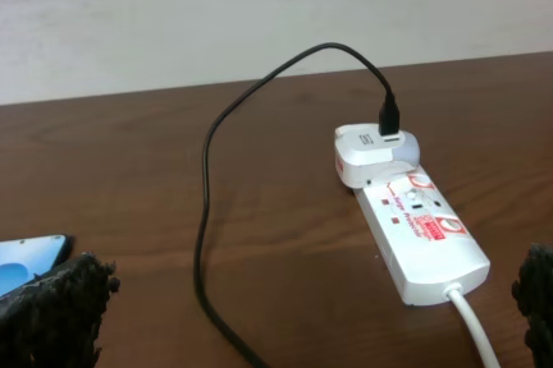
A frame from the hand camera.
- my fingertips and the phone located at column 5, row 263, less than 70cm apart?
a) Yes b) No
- a
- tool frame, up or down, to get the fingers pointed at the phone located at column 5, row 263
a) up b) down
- b
